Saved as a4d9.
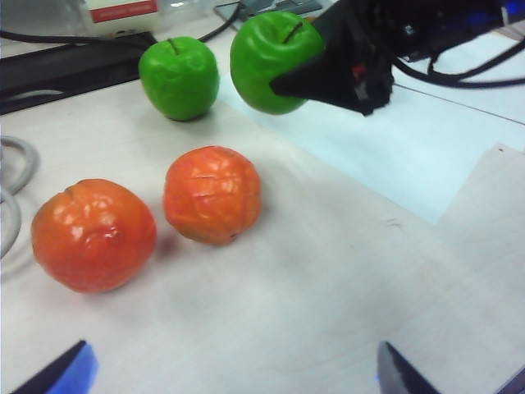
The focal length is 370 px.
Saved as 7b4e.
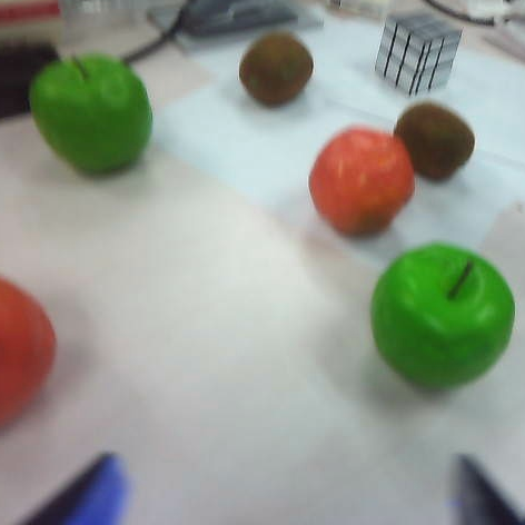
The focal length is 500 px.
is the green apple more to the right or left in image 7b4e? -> Right
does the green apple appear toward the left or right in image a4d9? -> Left
